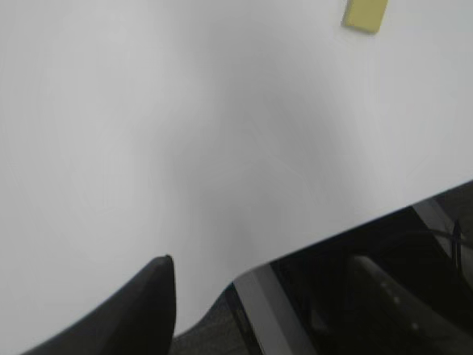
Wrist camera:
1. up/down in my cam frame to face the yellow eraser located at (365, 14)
Judging by the wrist camera, the tool tip reaches alignment with the yellow eraser located at (365, 14) by moving up.
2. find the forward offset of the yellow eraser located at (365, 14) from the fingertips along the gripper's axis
The gripper's remaining advance to be level with the yellow eraser located at (365, 14) is 6.0 in.
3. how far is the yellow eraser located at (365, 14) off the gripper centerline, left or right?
The side-to-side move that centers the gripper on the yellow eraser located at (365, 14) is 2.5 in right.
